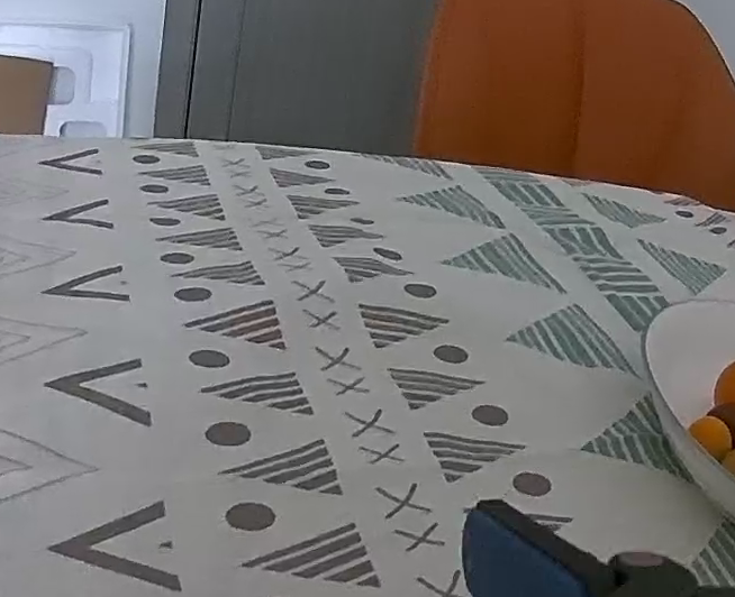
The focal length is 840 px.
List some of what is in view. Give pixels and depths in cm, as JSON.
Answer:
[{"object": "plate", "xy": [731, 336], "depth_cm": 46.5}]

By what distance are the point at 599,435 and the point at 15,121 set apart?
1581 millimetres

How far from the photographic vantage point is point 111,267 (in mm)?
431

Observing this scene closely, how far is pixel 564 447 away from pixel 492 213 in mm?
249

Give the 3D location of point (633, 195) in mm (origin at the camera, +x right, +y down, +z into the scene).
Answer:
(240, -90, 718)

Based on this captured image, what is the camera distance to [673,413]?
0.389 metres

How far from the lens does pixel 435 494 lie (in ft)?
1.112

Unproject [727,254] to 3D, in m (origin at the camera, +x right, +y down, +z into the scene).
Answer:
(0.300, -0.036, 0.646)

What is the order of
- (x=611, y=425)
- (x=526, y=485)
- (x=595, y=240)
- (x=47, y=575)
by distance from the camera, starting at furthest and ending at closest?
(x=595, y=240) → (x=611, y=425) → (x=526, y=485) → (x=47, y=575)

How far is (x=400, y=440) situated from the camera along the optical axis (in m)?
0.363

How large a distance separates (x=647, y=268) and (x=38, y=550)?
465 millimetres

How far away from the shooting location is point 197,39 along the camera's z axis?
1733 mm

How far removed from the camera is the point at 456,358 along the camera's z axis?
0.431 m

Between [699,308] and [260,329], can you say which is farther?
[699,308]

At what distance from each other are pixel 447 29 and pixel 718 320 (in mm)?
502

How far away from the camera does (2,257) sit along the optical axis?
419 mm

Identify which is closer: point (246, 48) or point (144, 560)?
point (144, 560)

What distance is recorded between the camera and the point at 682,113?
990 mm
